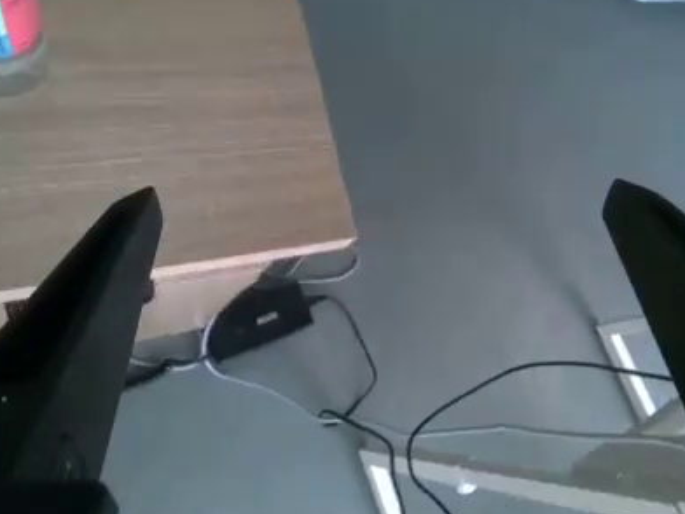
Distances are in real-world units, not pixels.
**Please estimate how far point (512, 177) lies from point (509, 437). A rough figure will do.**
2 ft

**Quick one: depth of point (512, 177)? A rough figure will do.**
5 ft

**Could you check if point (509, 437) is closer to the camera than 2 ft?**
nope

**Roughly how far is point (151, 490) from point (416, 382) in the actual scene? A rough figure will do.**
2 ft

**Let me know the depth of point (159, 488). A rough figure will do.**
3 ft

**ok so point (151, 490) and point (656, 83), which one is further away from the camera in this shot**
point (656, 83)

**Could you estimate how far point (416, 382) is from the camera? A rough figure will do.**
4 ft

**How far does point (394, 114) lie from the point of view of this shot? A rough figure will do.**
4 ft

